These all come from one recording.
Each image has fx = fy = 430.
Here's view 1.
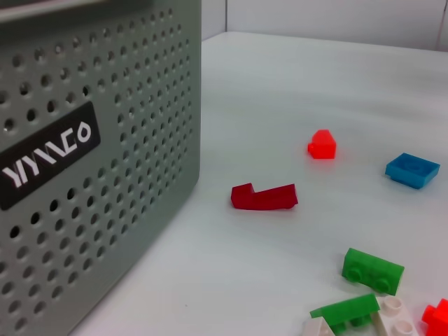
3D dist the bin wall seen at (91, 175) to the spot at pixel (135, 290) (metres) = 0.08
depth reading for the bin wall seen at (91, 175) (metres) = 0.20
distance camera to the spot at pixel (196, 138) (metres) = 0.31
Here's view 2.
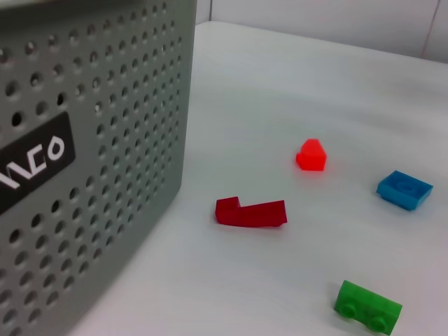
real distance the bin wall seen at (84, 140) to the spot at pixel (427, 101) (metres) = 0.49
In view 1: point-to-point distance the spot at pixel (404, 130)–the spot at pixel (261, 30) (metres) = 0.48
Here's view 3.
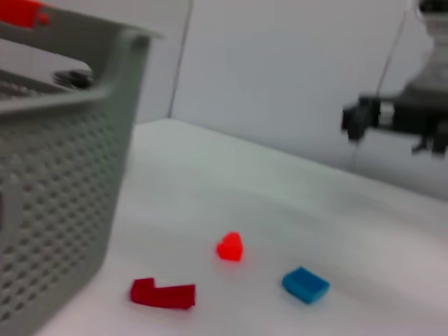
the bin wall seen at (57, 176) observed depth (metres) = 0.24
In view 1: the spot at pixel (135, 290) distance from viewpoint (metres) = 0.25
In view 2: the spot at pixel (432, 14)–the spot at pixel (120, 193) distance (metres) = 0.69
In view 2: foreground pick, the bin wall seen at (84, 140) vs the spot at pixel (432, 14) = bin wall seen at (84, 140)
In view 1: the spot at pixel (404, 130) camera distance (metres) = 0.45
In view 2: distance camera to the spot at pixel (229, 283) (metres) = 0.25
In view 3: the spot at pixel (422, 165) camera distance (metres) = 0.80
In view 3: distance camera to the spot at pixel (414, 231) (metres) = 0.59
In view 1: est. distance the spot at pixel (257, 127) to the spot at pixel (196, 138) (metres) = 0.16
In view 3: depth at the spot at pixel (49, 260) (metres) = 0.25
